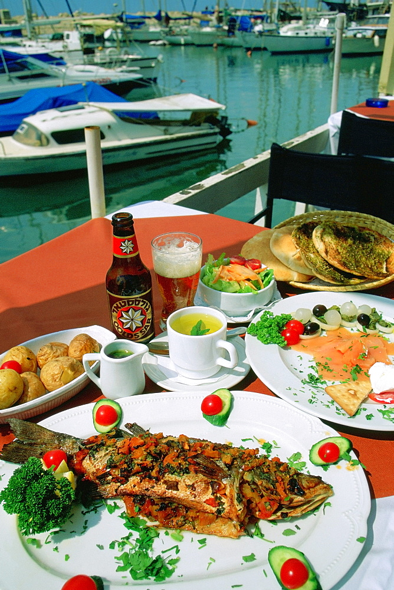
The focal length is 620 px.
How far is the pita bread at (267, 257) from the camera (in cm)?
112.1
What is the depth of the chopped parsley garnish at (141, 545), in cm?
64.4
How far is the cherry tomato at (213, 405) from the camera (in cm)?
77.7
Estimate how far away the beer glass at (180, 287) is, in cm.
97.5
